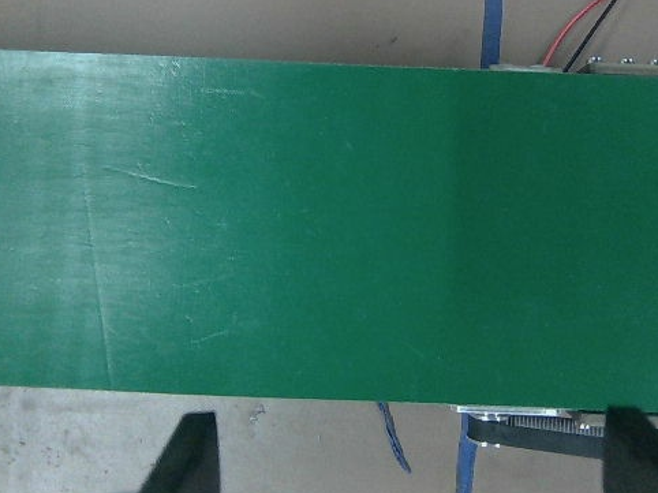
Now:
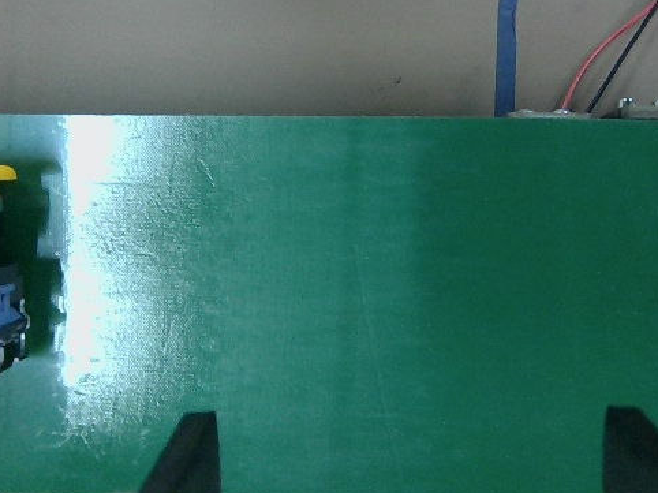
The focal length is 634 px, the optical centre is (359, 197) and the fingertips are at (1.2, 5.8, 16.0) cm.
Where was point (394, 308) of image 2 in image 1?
[394, 235]
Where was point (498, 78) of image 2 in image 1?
[485, 40]
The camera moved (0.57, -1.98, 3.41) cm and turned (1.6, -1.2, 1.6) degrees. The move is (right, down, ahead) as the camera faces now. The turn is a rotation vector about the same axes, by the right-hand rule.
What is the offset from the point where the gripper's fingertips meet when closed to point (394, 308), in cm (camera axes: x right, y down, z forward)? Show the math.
Match in image 1: (394, 235)
Lens distortion: small
Without the rotation = (394, 235) rotated by (-1.6, 1.2, -1.6) degrees = (409, 252)
Parallax in y = 252 − 308 = -56 px
Pixels from centre = 252 − 197 = 55 px
Depth = (focal length × move down − pixels from centre × move ahead) / parallax = (634 × (-1.98) − 55 × 3.41) / (-56) = (-1255.32 − 187.55) / (-56) = -1442.87 / (-56) = 25.8 cm
Right of the camera = (x − centre x) × depth / focal length = (394 − 359) × 25.8 / 634 = 1.4 cm
Down from the camera = (y − centre y) × depth / focal length = (308 − 197) × 25.8 / 634 = 4.5 cm
From the fingertips = (right, down, depth) − fingertips = (1.4, 4.5, 25.8) − (1.2, 5.8, 16.0) = (0.2, -1.3, 9.8) cm
Would closing now pinch that exact spot? no
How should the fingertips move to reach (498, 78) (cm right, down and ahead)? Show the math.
Match in image 1: (485, 40)
Lens distortion: small
Without the rotation = (485, 40) rotated by (-1.6, 1.2, -1.6) degrees = (494, 54)
Parallax in y = 54 − 78 = -24 px
Pixels from centre = 54 − 197 = -143 px
Depth = (focal length × move down − pixels from centre × move ahead) / parallax = (634 × (-1.98) − (-143) × 3.41) / (-24) = (-1255.32 − (-487.63)) / (-24) = -767.69 / (-24) = 32.0 cm
Right of the camera = (x − centre x) × depth / focal length = (498 − 359) × 32.0 / 634 = 7.0 cm
Down from the camera = (y − centre y) × depth / focal length = (78 − 197) × 32.0 / 634 = -6.0 cm
From the fingertips = (right, down, depth) − fingertips = (7.0, -6.0, 32.0) − (1.2, 5.8, 16.0) = (5.8, -11.8, 16.0) cm
Would closing now pinch that exact spot? no
